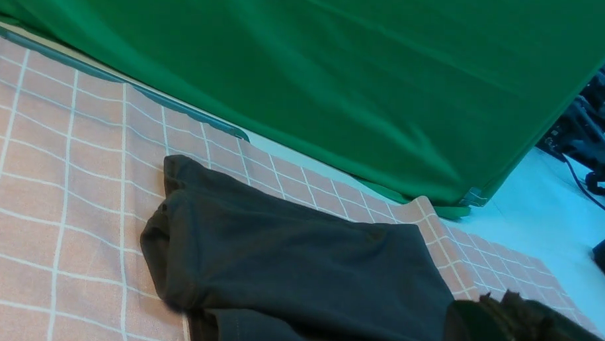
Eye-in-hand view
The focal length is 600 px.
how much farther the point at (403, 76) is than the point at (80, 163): 25cm
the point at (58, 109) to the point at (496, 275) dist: 62cm
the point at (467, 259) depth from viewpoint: 82cm
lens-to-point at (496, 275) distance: 84cm
